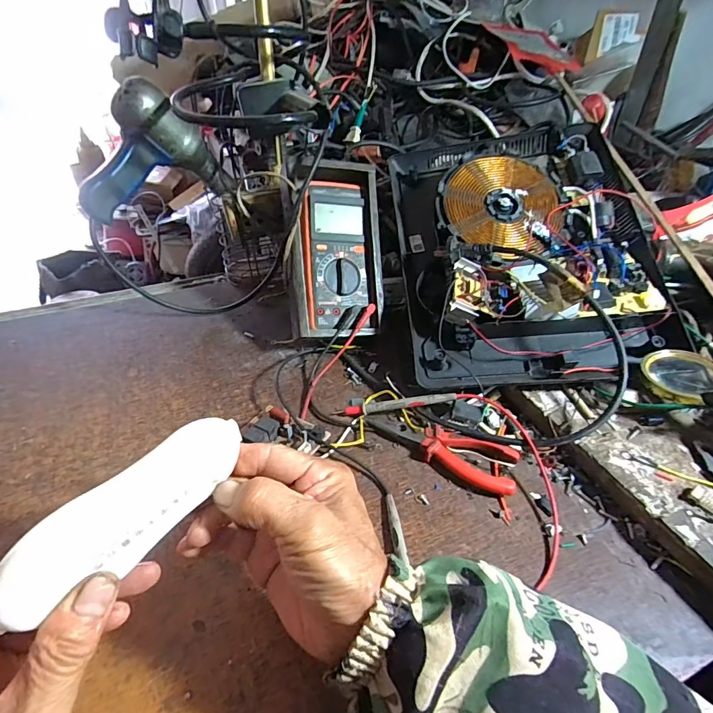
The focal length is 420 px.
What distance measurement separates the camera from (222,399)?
17.57 inches

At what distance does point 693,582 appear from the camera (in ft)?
1.038

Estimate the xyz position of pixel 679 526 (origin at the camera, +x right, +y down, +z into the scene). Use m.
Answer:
(0.254, 0.134, 0.329)

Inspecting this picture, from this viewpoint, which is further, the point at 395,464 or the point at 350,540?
the point at 395,464

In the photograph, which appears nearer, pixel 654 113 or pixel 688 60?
pixel 654 113

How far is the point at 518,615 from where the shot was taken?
0.208 metres

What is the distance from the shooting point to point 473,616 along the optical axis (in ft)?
0.659

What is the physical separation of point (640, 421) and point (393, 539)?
0.274 meters

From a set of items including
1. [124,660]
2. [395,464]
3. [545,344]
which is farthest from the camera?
[545,344]

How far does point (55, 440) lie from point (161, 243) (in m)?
1.711

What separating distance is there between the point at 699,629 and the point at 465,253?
0.368 meters

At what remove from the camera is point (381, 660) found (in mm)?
200

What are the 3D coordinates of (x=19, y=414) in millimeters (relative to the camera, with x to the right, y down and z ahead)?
(-336, 57, 417)

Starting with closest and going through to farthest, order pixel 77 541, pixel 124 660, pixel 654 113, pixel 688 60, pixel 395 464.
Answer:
pixel 77 541, pixel 124 660, pixel 395 464, pixel 654 113, pixel 688 60

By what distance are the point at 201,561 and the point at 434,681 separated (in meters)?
0.205

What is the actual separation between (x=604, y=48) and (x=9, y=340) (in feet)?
3.407

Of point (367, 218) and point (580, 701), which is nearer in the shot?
point (580, 701)

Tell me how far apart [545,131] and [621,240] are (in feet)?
0.622

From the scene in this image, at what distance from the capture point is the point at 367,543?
22.7cm

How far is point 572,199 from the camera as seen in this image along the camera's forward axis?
544mm

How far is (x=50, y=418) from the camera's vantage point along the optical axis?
414 mm

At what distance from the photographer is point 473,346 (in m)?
0.463

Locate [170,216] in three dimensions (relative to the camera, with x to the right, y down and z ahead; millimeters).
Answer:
(-834, -626, 1873)
